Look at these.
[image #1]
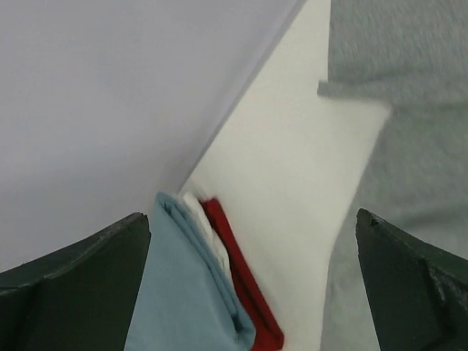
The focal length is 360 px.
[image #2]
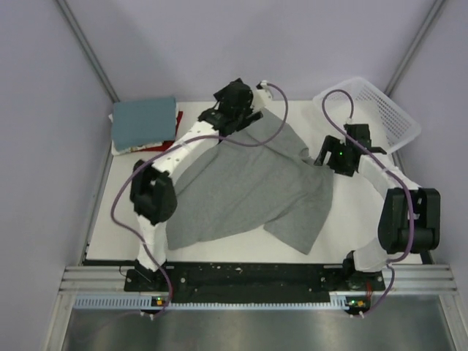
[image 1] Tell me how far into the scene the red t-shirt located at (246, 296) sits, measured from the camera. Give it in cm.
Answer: 45.1 cm
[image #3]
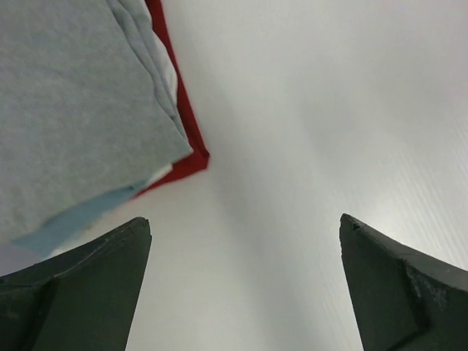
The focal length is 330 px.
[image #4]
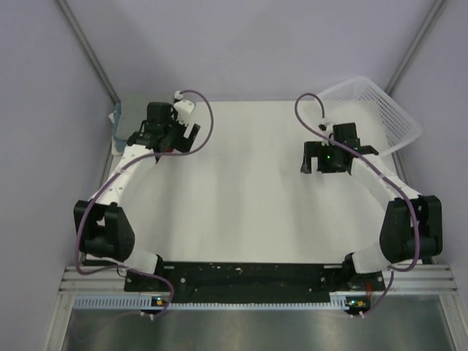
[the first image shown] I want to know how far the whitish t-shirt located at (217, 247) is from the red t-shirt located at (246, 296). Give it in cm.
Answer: 7.4 cm
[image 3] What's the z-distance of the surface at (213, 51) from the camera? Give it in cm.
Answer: 34.1 cm
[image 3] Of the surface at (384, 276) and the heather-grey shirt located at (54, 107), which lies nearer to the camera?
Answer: The surface at (384, 276)
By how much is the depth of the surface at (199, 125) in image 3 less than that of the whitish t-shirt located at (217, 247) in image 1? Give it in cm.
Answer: 12.3 cm
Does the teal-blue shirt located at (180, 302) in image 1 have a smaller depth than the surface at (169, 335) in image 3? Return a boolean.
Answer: False
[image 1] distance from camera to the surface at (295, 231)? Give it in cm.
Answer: 40.6 cm
